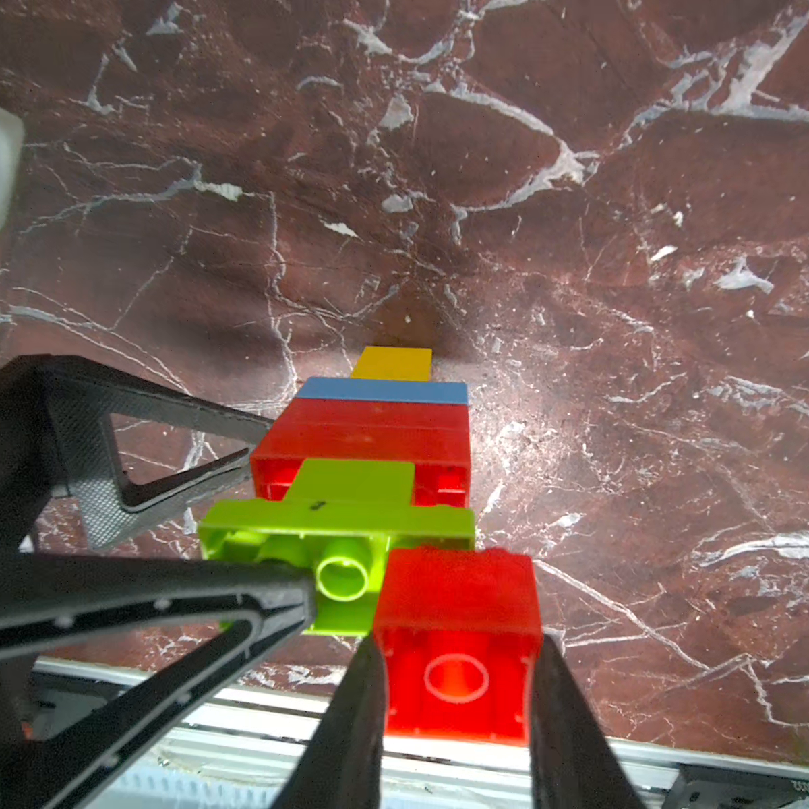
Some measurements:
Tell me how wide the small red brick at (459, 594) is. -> around 3.2 centimeters
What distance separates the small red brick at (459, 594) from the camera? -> around 9.2 centimeters
